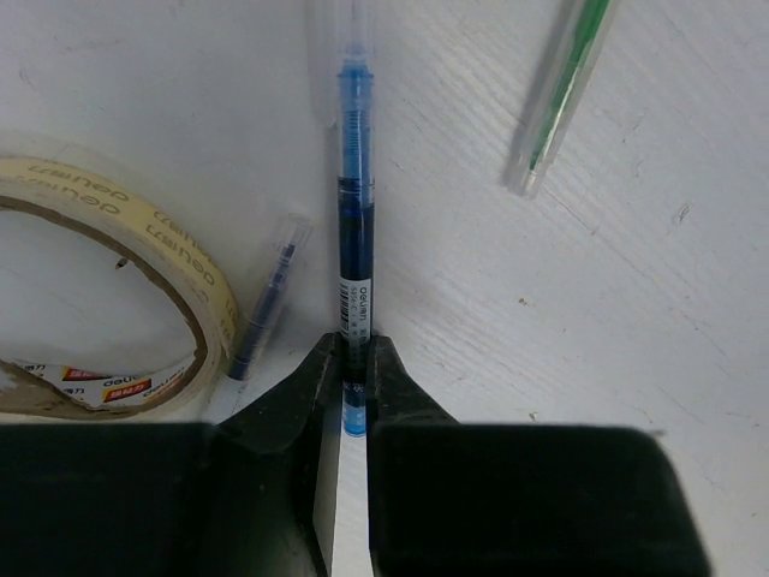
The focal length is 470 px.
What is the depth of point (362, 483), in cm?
17.7
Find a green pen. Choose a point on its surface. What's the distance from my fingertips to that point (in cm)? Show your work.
Where the fingertips would meet: pixel (358, 346), depth ~ 14.9 cm
Green pen: pixel (589, 21), depth ~ 11.2 cm
Forward = object depth - fingertip depth = 11.2 - 14.9 = -3.7 cm
Right of the fingertips ~ 5.6 cm
Down from the fingertips ~ -8.2 cm
Distance = sqrt(forward**2 + right**2 + down**2) = sqrt((-3.7)**2 + 5.6**2 + (-8.2)**2) = 10.6 cm
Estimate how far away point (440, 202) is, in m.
0.132
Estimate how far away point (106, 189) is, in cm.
12.1
